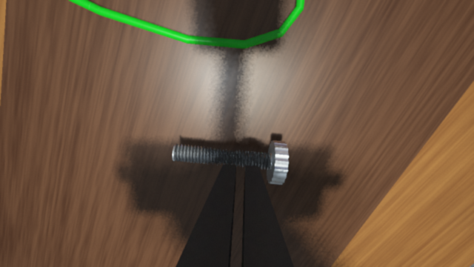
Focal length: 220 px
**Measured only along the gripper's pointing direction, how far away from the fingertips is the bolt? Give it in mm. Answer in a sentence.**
To be level with the bolt, the gripper must still advance 13 millimeters.

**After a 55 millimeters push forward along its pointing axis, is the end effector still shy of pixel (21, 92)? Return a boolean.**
false

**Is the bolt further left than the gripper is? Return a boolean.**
false

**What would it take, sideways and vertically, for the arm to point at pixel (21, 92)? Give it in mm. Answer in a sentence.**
To point right at pixel (21, 92), I need to shift 123 millimeters left and 30 millimeters up.

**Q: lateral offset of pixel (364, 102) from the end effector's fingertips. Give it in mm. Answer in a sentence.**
Seen from the wrist camera, pixel (364, 102) is offset from the fingertips by 68 millimeters right.

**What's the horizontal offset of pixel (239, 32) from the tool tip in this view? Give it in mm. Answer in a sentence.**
The left-right offset of pixel (239, 32) with respect to the end effector is 2 millimeters left.

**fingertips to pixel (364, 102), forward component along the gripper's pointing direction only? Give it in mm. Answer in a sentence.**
To be level with pixel (364, 102), the gripper must still advance 36 millimeters.

